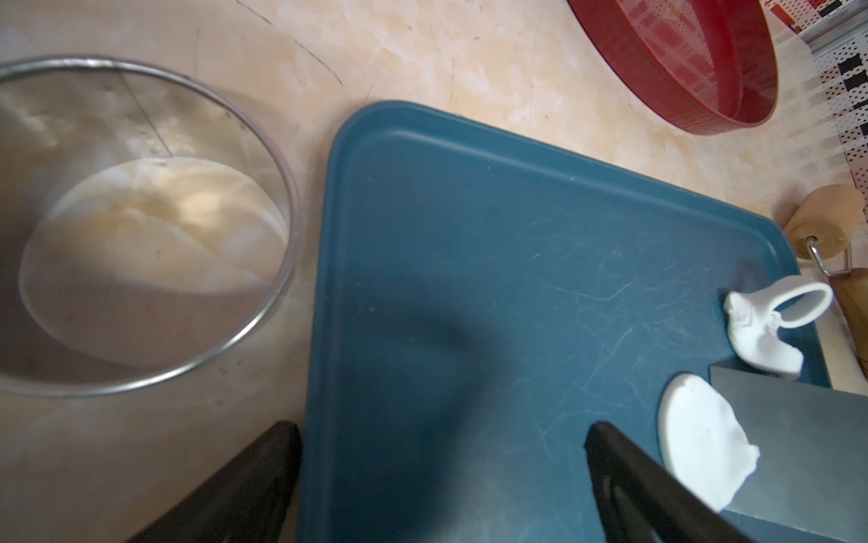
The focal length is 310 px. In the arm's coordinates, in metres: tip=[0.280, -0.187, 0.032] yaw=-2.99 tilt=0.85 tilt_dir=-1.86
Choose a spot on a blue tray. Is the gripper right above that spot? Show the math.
Blue tray: at (525, 278)
Going straight down, the gripper lands at: (419, 430)
Error right in the picture ≈ 0.051 m
Error up in the picture ≈ 0.057 m
Picture right, in the arm's axes = (cos(yaw), sin(yaw)) = (cos(-2.99), sin(-2.99)) = (-0.989, -0.151)
Picture up, in the arm's axes = (-sin(yaw), cos(yaw)) = (0.151, -0.989)
Move = error right * picture right + error up * picture up = 0.051 * (-0.989, -0.151) + 0.057 * (0.151, -0.989) = (-0.042, -0.064) m
Target = tip + move = (0.280, -0.187) + (-0.042, -0.064) = (0.238, -0.251) m
Distance to move = sqrt((-0.042)^2 + (-0.064)^2) = 0.077 m
Lined up (within 0.02 m)? 0.077 >= 0.02, so no
